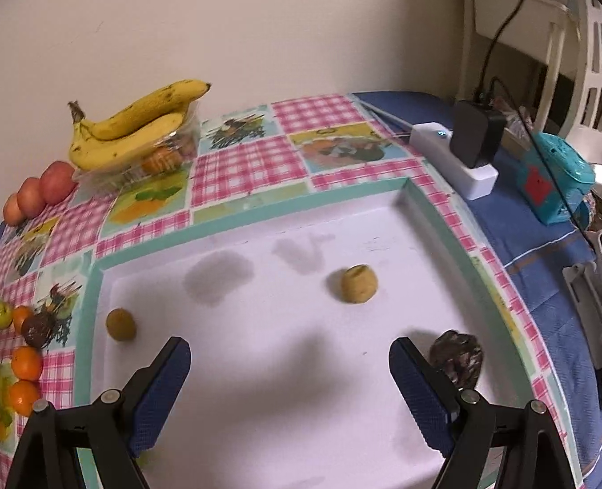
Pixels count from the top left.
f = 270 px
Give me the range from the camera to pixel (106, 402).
0.055 m
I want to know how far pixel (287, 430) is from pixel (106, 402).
0.111 m
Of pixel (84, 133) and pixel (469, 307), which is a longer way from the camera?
pixel (84, 133)
